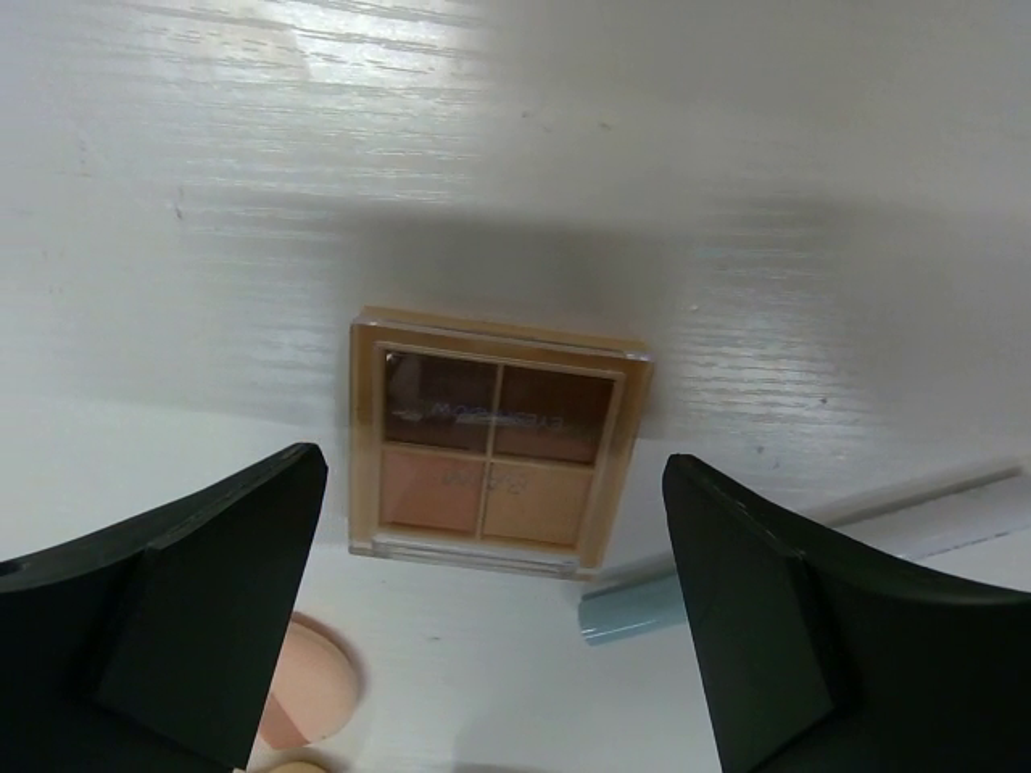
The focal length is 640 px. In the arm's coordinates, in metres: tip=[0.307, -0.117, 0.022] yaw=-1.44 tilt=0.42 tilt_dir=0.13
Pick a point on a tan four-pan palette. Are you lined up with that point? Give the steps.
Tan four-pan palette: pixel (493, 442)
Spot straight below the gripper: (491, 446)
Gap right in the image ~ 0.000 m
Gap up in the image ~ 0.001 m
Image right, in the arm's axes = (cos(yaw), sin(yaw)) = (cos(-1.44), sin(-1.44)) = (0.130, -0.991)
Image up, in the arm's axes = (-sin(yaw), cos(yaw)) = (0.991, 0.130)
Move = gap right * image right + gap up * image up = 0.000 * (0.130, -0.991) + 0.001 * (0.991, 0.130) = (0.001, 0.000) m
New position = tip + move = (0.307, -0.117) + (0.001, 0.000) = (0.308, -0.117) m
Length of the move = sqrt(0.001**2 + 0.000**2) = 0.001 m
Lined up (within 0.02 m)? 0.001 < 0.02, so yes
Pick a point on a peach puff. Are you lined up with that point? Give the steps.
Peach puff: pixel (305, 685)
Spot straight below the gripper: (491, 446)
Gap right in the image ~ -0.059 m
Gap up in the image ~ -0.088 m
Image right, in the arm's axes = (cos(yaw), sin(yaw)) = (cos(-1.44), sin(-1.44)) = (0.130, -0.991)
Image up, in the arm's axes = (-sin(yaw), cos(yaw)) = (0.991, 0.130)
Move = gap right * image right + gap up * image up = -0.059 * (0.130, -0.991) + (-0.088) * (0.991, 0.130) = (-0.095, 0.047) m
New position = tip + move = (0.307, -0.117) + (-0.095, 0.047) = (0.212, -0.070) m
Length of the move = sqrt((-0.095)**2 + 0.047**2) = 0.106 m
Lined up (within 0.02 m)? 0.106 >= 0.02, so no
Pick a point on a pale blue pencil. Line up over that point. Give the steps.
Pale blue pencil: pixel (645, 604)
Spot straight below the gripper: (491, 446)
Gap right in the image ~ 0.043 m
Gap up in the image ~ -0.052 m
Image right, in the arm's axes = (cos(yaw), sin(yaw)) = (cos(-1.44), sin(-1.44)) = (0.130, -0.991)
Image up, in the arm's axes = (-sin(yaw), cos(yaw)) = (0.991, 0.130)
Move = gap right * image right + gap up * image up = 0.043 * (0.130, -0.991) + (-0.052) * (0.991, 0.130) = (-0.046, -0.049) m
New position = tip + move = (0.307, -0.117) + (-0.046, -0.049) = (0.261, -0.166) m
Length of the move = sqrt((-0.046)**2 + (-0.049)**2) = 0.067 m
Already lined up (within 0.02 m)? 0.067 >= 0.02, so no
